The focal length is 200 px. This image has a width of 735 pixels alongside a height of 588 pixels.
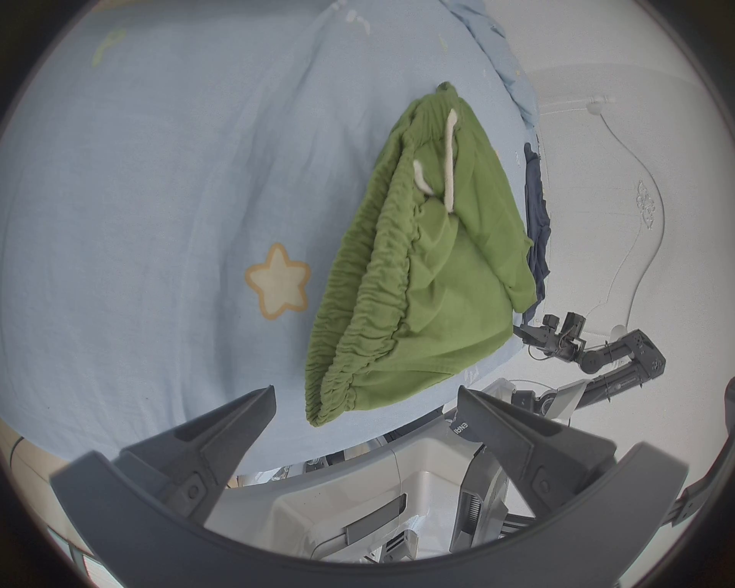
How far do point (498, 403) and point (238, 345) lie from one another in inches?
4.82

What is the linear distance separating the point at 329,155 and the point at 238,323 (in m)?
0.109

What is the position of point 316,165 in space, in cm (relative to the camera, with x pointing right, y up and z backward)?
(-3.0, 7.5, -10.2)

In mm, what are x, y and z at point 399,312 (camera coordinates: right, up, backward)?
(16, -8, -93)

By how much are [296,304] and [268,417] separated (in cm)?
6.0

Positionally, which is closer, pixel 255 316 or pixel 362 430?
pixel 255 316

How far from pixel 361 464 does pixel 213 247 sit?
0.762ft

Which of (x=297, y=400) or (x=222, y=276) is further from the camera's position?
(x=297, y=400)

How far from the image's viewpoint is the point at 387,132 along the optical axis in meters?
0.129

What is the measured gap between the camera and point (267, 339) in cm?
9.7

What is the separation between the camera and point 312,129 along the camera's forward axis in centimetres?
9.5

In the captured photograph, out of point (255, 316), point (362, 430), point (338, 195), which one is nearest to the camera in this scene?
point (255, 316)

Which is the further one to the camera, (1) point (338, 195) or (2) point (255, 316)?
(1) point (338, 195)

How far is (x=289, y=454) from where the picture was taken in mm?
109

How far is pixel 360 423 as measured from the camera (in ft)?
0.481

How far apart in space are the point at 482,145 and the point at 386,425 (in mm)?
291

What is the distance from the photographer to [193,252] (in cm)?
6.9

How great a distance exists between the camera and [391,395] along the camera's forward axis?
0.119m

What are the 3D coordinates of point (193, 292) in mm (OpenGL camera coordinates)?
(-77, 1, -71)

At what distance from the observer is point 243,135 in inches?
2.86

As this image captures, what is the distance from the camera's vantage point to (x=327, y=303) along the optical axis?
0.089 m

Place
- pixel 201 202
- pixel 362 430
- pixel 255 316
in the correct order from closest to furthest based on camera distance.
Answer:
pixel 201 202
pixel 255 316
pixel 362 430

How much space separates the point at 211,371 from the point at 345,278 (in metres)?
0.081
